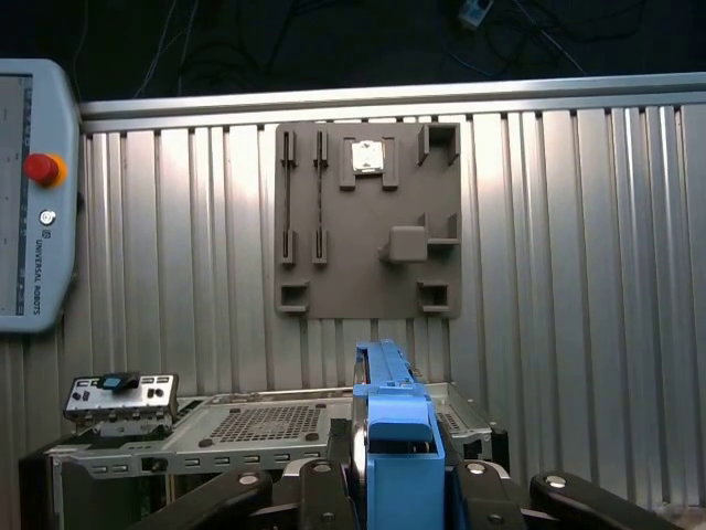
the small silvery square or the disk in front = disk
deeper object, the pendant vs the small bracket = pendant
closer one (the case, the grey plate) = case
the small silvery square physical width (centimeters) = 3
